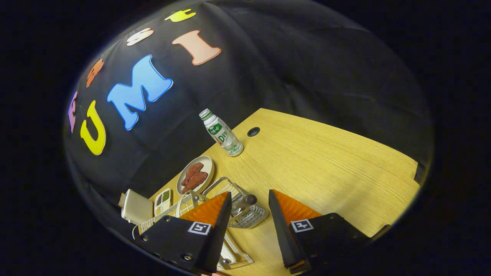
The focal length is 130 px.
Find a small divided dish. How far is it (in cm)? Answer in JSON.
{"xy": [162, 201], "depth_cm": 39.6}
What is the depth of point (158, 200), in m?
0.412
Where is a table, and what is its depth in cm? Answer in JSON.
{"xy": [326, 168], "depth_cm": 20.5}
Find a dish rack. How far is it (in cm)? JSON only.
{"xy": [184, 209], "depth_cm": 31.2}
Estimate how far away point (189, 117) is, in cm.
51.4
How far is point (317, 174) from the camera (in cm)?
20.7
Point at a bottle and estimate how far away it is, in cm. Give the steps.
Pixel: (221, 132)
Opposite edges: (213, 139), (228, 126)
Size in the image = sqrt((228 - 213)^2 + (139 - 126)^2) = 20 px
Physical size ≈ 5.8 cm
Distance = focal length * physical size / size in the image = 130 * 5.8 / 20 = 37.7 cm
